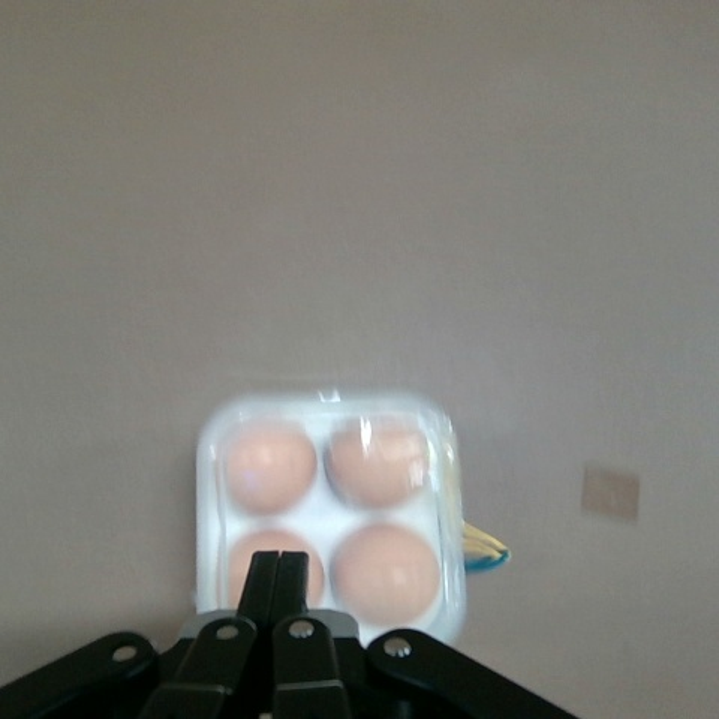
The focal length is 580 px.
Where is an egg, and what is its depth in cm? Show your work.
Position in the image: (387, 575)
Endpoints: (331, 575), (439, 575)
Size in pixels = 439 - 331 = 108 px
Physical size ≈ 4.1 cm
Depth = focal length · physical size / size in pixels = 580 · 4.1 / 108 = 22.0 cm
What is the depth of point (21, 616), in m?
0.244
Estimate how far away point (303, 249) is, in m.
0.294
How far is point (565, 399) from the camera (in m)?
0.289
